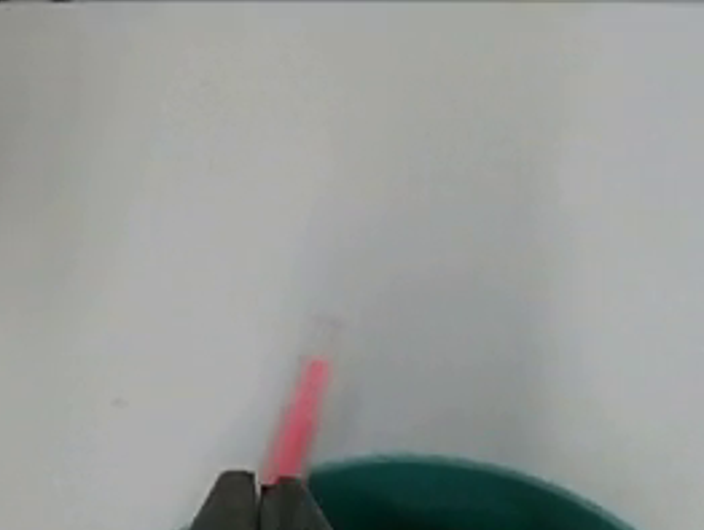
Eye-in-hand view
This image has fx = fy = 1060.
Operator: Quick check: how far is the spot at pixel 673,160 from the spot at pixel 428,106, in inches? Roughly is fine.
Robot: ~3 in
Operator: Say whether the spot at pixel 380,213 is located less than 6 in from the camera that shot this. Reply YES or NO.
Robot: NO
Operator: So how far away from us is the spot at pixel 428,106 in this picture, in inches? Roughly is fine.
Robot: ~16 in
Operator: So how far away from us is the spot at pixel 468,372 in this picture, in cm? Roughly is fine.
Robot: ~34 cm
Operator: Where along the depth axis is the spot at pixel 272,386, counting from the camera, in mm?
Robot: ~343 mm
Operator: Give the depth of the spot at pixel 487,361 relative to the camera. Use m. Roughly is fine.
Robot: ~0.34 m
